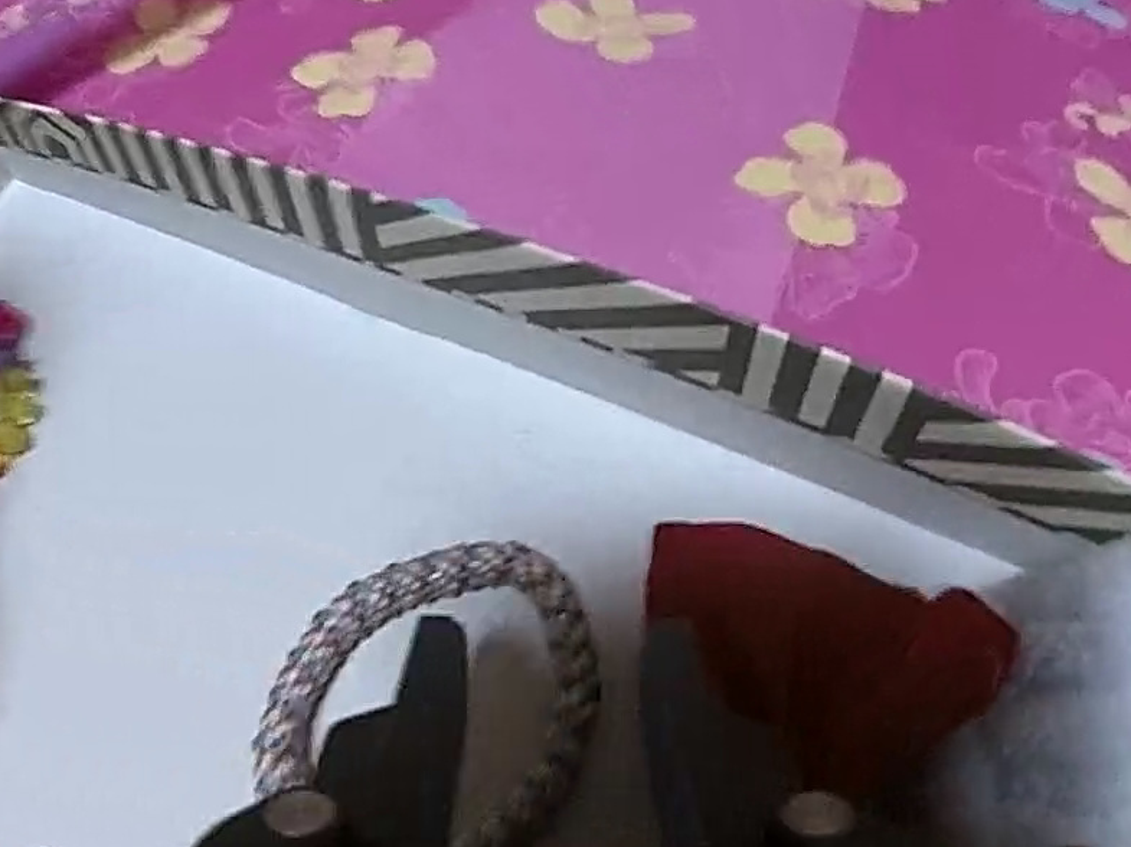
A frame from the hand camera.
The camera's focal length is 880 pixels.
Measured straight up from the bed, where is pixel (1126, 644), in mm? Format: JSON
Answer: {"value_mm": 52}
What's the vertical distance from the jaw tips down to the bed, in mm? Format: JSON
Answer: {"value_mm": 20}
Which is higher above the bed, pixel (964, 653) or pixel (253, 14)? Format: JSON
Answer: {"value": "pixel (964, 653)"}
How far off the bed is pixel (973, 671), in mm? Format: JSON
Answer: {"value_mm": 37}
